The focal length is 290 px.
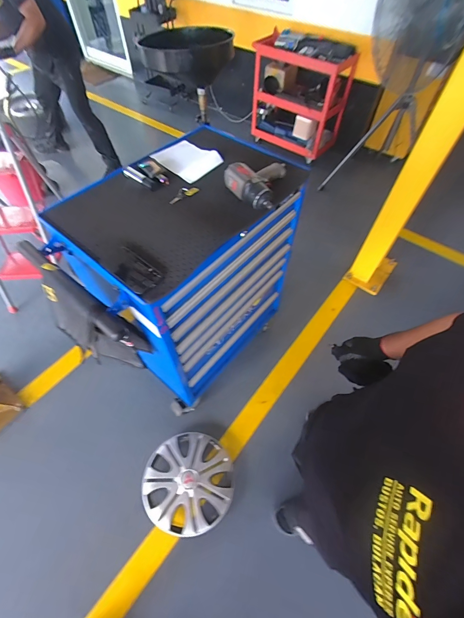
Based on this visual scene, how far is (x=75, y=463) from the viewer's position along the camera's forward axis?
4.748 feet

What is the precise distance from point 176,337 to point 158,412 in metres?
0.869

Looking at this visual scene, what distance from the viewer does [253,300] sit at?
4.221 feet

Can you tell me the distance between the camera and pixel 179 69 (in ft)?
4.050

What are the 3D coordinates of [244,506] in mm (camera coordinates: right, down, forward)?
(52, 845, 1245)

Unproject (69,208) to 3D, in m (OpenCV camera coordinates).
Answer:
(-0.469, -0.288, 0.840)

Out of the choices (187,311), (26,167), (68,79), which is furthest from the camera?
(68,79)

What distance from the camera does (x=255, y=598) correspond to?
1.144 metres

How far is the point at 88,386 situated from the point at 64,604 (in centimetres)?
87.5

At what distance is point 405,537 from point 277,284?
4.037 ft

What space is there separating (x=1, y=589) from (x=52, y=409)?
69.0cm

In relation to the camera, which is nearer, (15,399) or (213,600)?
(213,600)

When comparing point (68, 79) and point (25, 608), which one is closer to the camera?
point (25, 608)

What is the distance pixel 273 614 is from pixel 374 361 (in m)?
1.119

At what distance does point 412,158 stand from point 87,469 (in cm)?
256.6

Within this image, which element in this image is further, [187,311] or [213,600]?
[213,600]

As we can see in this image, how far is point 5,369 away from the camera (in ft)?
5.777

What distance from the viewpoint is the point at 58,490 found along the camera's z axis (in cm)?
138.3

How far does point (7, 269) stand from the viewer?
1671mm

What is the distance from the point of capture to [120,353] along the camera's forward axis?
0.908 m

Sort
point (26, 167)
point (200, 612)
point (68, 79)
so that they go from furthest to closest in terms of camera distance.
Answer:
point (68, 79) → point (26, 167) → point (200, 612)

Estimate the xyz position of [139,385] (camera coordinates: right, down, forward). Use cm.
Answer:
(-49.8, 41.2, 157.3)

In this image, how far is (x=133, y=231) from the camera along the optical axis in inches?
29.89
